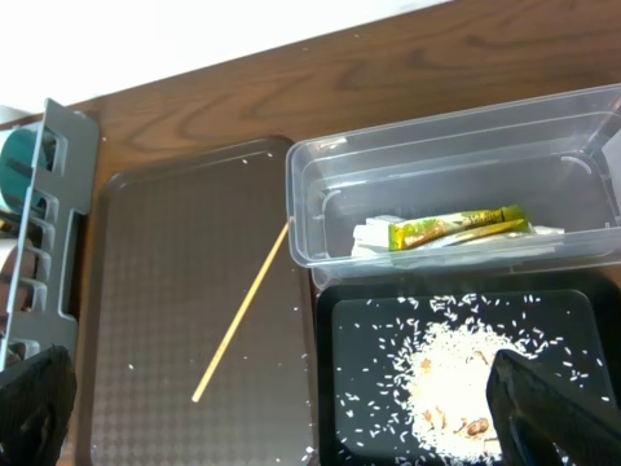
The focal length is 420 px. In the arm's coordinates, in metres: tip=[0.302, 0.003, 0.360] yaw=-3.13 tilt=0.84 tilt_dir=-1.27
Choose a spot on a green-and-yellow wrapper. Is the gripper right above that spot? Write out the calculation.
Green-and-yellow wrapper: at (413, 233)
Going straight down, the gripper lands at: (389, 392)
Offset right in the image ≈ 0.040 m
Offset up in the image ≈ 0.151 m
Image right, in the arm's axes = (cos(yaw), sin(yaw)) = (cos(-3.13), sin(-3.13)) = (-1.000, -0.012)
Image up, in the arm's axes = (-sin(yaw), cos(yaw)) = (0.012, -1.000)
Move = offset right · image right + offset up · image up = 0.040 · (-1.000, -0.012) + 0.151 · (0.012, -1.000) = (-0.038, -0.151) m
Target = tip + move = (0.302, 0.003) + (-0.038, -0.151) = (0.264, -0.148) m
Distance to move = √((-0.038)² + (-0.151)²) = 0.156 m
Lined up (within 0.02 m)? 0.156 ≥ 0.02, so no
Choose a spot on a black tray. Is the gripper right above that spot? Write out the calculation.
Black tray: at (580, 291)
Going straight down, the gripper lands at: (389, 392)
Offset right in the image ≈ 0.185 m
Offset up in the image ≈ 0.089 m
Image right, in the arm's axes = (cos(yaw), sin(yaw)) = (cos(-3.13), sin(-3.13)) = (-1.000, -0.012)
Image up, in the arm's axes = (-sin(yaw), cos(yaw)) = (0.012, -1.000)
Move = offset right · image right + offset up · image up = 0.185 · (-1.000, -0.012) + 0.089 · (0.012, -1.000) = (-0.184, -0.091) m
Target = tip + move = (0.302, 0.003) + (-0.184, -0.091) = (0.118, -0.088) m
Distance to move = √((-0.184)² + (-0.091)²) = 0.205 m
Lined up (within 0.02 m)? 0.205 ≥ 0.02, so no
